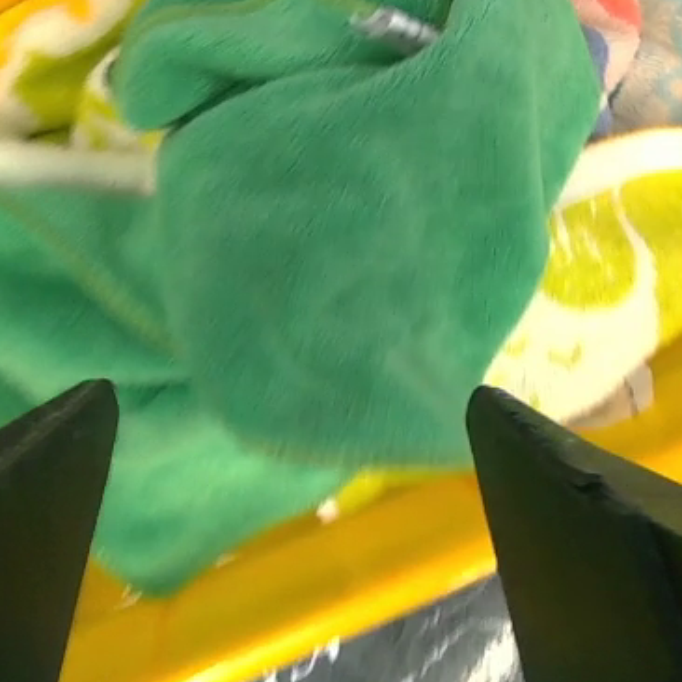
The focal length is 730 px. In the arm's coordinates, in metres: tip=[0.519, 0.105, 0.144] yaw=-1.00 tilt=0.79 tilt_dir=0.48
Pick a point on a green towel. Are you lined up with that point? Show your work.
Green towel: pixel (295, 315)
Spot straight below the gripper: (280, 382)
Gap right in the image ≈ 0.003 m
Gap up in the image ≈ 0.017 m
Image right, in the arm's axes = (cos(yaw), sin(yaw)) = (cos(-1.00), sin(-1.00)) = (0.540, -0.841)
Image up, in the arm's axes = (-sin(yaw), cos(yaw)) = (0.841, 0.540)
Move = gap right · image right + gap up · image up = 0.003 · (0.540, -0.841) + 0.017 · (0.841, 0.540) = (0.016, 0.007) m
New position = tip + move = (0.519, 0.105) + (0.016, 0.007) = (0.535, 0.112) m
Length of the move = √(0.016² + 0.007²) = 0.017 m
Lined up (within 0.02 m)? 0.017 < 0.02, so yes
